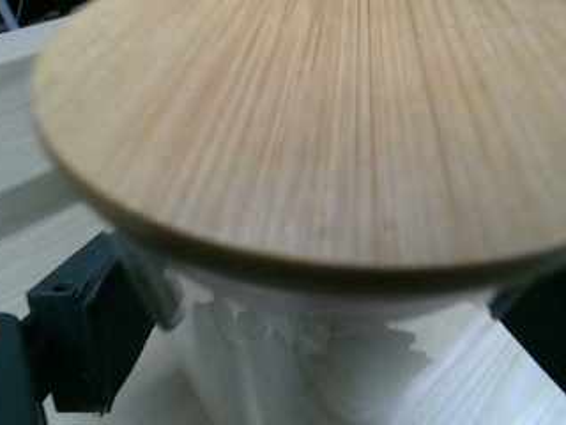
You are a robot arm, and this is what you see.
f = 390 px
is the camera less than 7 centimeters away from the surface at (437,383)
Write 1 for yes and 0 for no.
0
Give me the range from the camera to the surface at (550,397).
16.3 centimeters
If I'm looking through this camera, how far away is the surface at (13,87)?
33.7 centimeters
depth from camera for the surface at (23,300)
20.0 centimeters
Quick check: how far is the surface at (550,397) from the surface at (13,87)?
43.5 centimeters
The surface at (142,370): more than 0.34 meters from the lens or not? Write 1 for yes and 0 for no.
0
